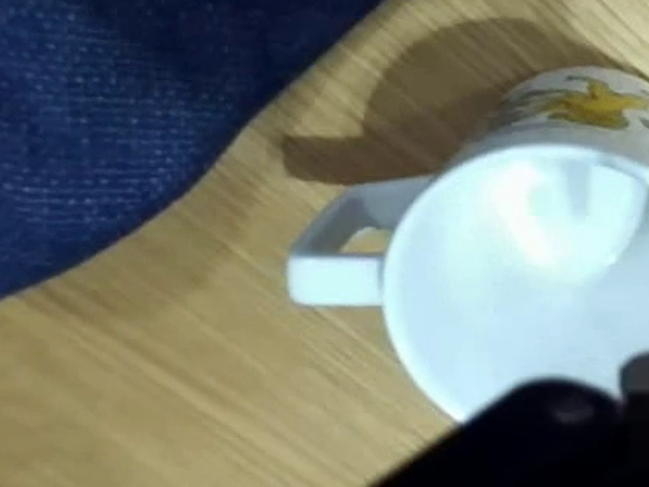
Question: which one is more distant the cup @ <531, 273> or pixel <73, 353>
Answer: Pixel <73, 353> is farther.

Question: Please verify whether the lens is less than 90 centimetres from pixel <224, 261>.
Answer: Yes.

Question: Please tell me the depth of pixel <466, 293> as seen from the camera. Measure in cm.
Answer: That's 31.3 centimetres.

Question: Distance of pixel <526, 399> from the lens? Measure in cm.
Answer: Maybe 12.0 centimetres.

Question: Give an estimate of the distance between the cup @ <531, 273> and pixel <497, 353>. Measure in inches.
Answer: 1.1 inches

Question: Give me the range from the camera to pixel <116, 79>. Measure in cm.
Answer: I'd estimate 35.6 centimetres.

